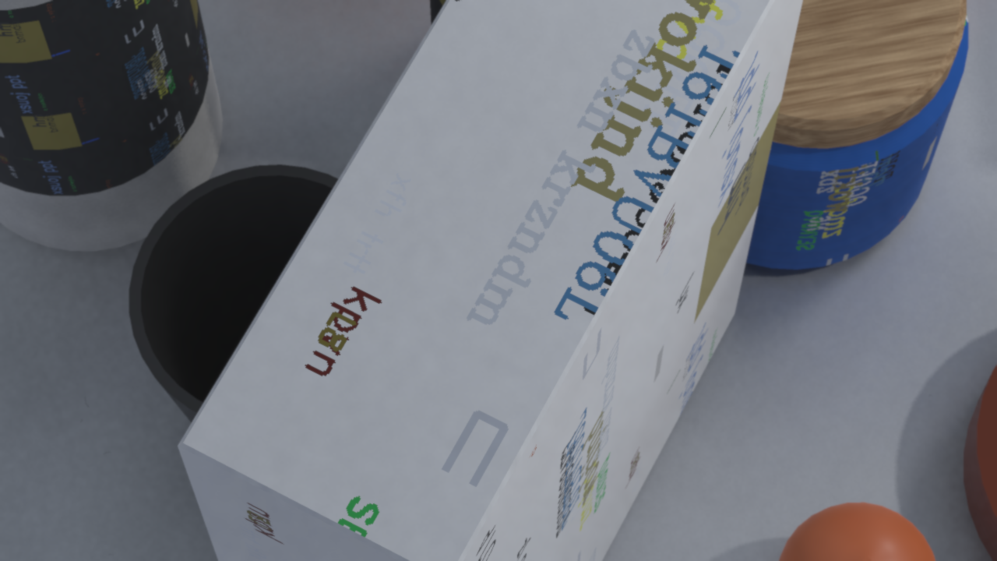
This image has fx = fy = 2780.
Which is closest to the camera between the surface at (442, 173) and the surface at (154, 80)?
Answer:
The surface at (442, 173).
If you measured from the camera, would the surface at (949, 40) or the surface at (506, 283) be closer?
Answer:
The surface at (506, 283).
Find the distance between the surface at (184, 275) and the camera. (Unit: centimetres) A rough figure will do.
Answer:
Approx. 72 cm.
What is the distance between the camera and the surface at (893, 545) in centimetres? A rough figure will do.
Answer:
Approx. 71 cm.
